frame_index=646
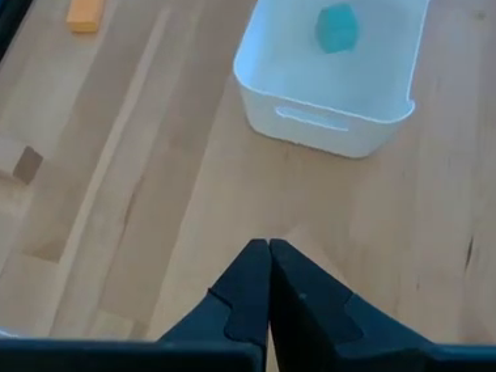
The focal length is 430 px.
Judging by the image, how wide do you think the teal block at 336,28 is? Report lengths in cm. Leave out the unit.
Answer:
4
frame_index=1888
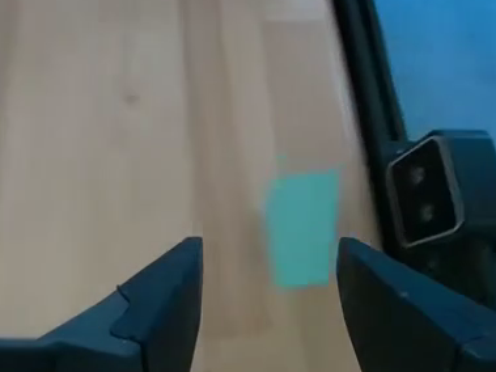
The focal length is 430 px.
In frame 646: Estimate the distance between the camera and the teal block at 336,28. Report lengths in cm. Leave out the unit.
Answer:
40
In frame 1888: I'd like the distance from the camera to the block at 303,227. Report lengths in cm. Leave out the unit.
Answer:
24
